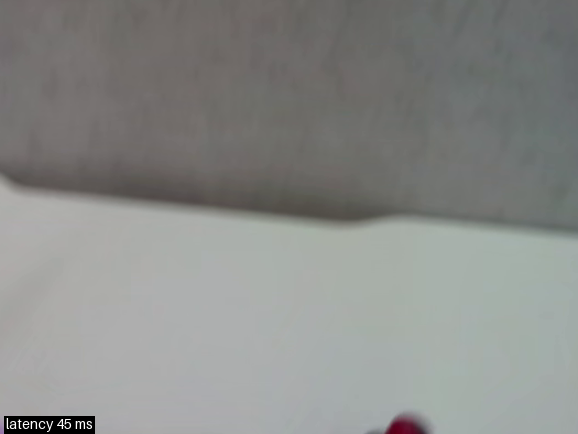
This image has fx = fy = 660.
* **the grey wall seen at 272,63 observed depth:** 53.1 centimetres
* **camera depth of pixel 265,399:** 39.3 centimetres
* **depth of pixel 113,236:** 55.7 centimetres
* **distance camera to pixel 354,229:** 55.5 centimetres
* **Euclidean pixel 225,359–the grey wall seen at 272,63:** 24.0 centimetres
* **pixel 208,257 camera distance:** 52.6 centimetres
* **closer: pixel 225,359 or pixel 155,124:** pixel 225,359
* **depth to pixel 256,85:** 54.5 centimetres
